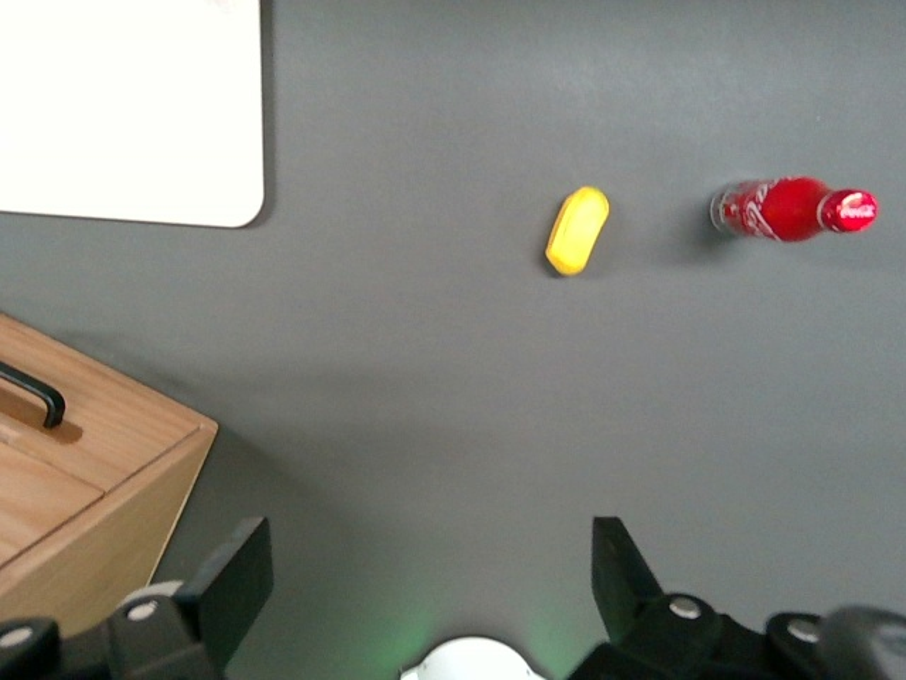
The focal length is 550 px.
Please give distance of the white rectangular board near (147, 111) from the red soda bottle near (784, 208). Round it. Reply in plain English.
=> The direct distance between the white rectangular board near (147, 111) and the red soda bottle near (784, 208) works out to 57 cm.
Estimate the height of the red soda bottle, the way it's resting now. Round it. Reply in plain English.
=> As it sits, the red soda bottle is 18 cm tall.
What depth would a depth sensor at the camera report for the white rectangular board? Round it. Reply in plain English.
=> The distance from the camera to the white rectangular board comes out to 52 cm.
